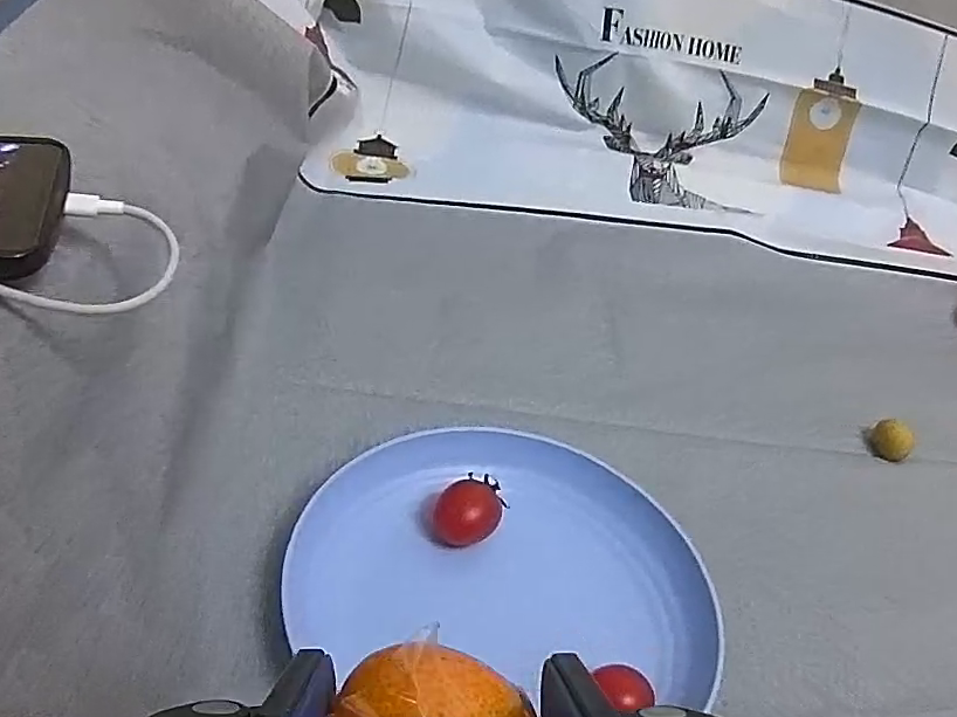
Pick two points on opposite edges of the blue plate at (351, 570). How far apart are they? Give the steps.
Physical span ~ 20.0 cm
Opposite edges: (289, 540), (714, 588)
Span in pixels = sqrt((714 - 289)**2 + (588 - 540)**2) = 428 px
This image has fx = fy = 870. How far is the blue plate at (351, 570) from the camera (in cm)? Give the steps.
Distance from the camera = focal length * physical span / span in pixels = 870 * 20.0 / 428 = 40.7 cm
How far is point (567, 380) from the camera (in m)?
0.522
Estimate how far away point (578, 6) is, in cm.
63.3
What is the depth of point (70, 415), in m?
0.302
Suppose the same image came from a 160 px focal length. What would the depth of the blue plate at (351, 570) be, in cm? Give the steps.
Distance from the camera = focal length * physical span / span in pixels = 160 * 20.0 / 428 = 7.5 cm
